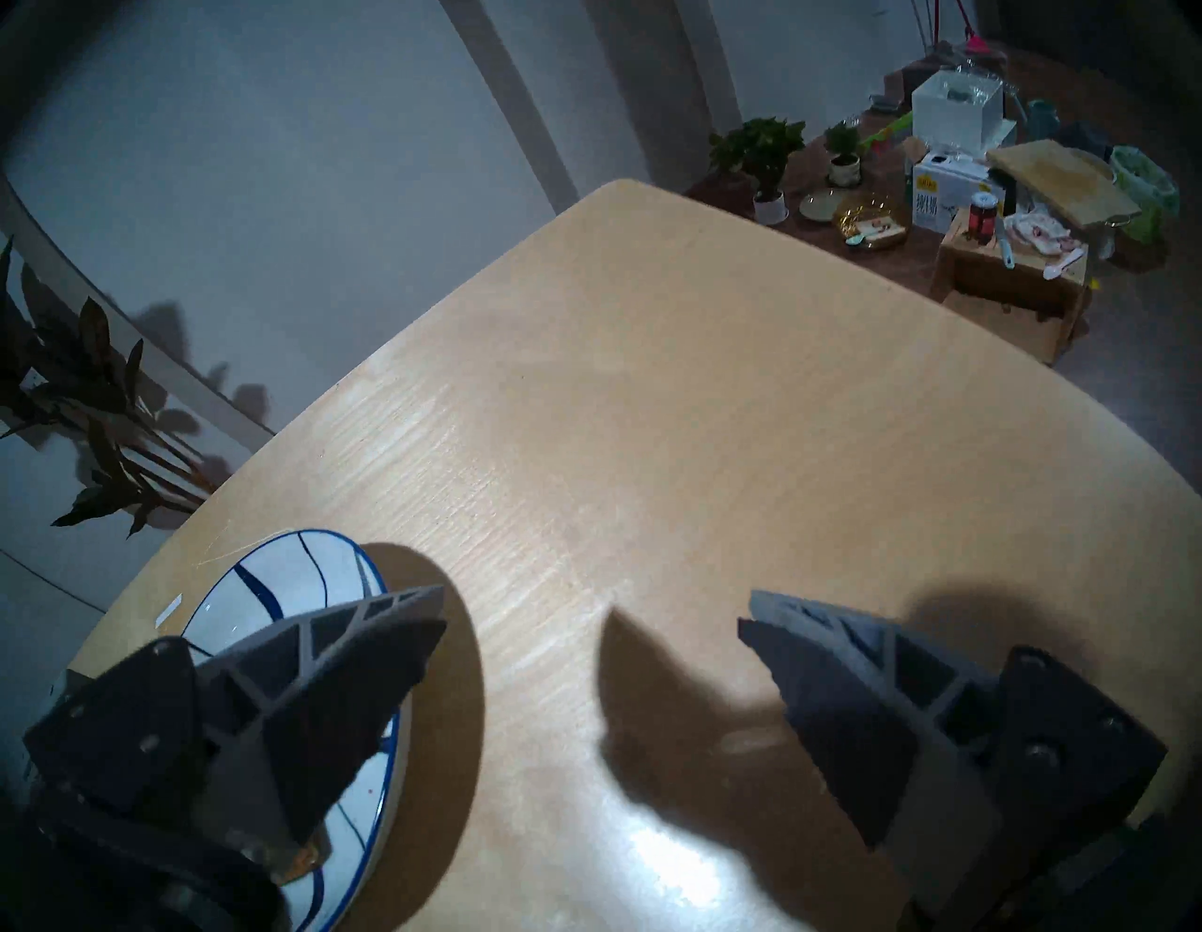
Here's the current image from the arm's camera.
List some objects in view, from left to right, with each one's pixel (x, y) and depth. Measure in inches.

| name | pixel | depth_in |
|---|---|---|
| blue and white plate | [290, 574] | 9.1 |
| green potted plant | [761, 148] | 52.0 |
| small white plate | [820, 205] | 53.4 |
| green potted plant | [842, 141] | 51.3 |
| dark leafy plant | [842, 140] | 51.1 |
| gold tray | [856, 208] | 49.6 |
| white box | [943, 184] | 39.6 |
| white box | [963, 111] | 36.1 |
| dark red jar | [982, 217] | 29.1 |
| wooden box | [1038, 316] | 30.9 |

